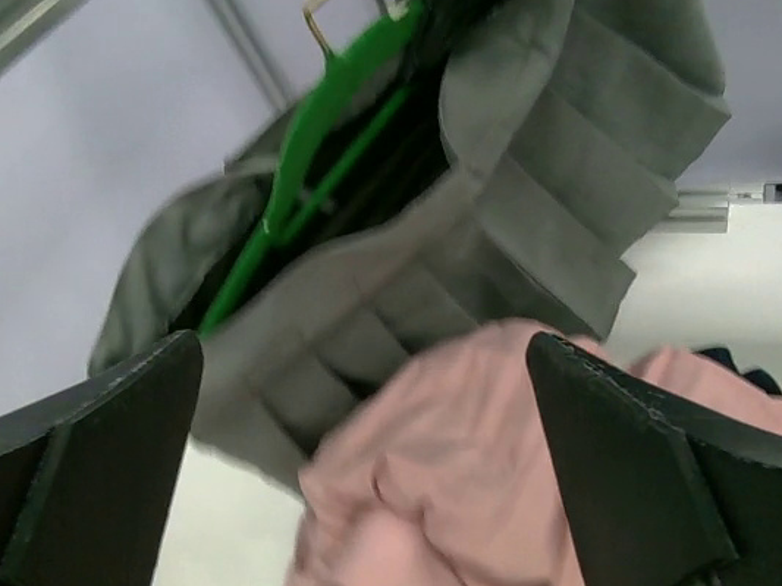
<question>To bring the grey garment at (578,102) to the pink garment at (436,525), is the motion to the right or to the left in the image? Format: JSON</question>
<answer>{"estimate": "left"}</answer>
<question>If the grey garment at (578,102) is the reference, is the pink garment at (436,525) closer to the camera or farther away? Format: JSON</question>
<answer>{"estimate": "closer"}</answer>
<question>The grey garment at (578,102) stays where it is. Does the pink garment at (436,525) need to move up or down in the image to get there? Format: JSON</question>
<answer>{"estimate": "up"}</answer>
